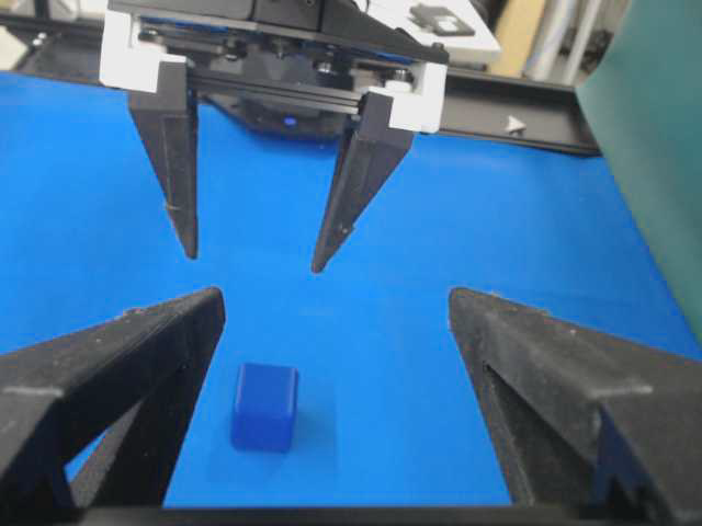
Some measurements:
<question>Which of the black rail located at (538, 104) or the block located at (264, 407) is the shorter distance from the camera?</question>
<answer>the block</answer>
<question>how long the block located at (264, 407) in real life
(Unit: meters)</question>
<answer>0.054 meters</answer>
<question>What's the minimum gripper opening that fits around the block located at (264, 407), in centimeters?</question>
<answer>3.7 centimeters</answer>
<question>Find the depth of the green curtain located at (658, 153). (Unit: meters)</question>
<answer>0.744 meters</answer>
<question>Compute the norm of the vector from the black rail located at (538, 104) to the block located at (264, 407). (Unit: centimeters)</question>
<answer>65.8 centimeters</answer>
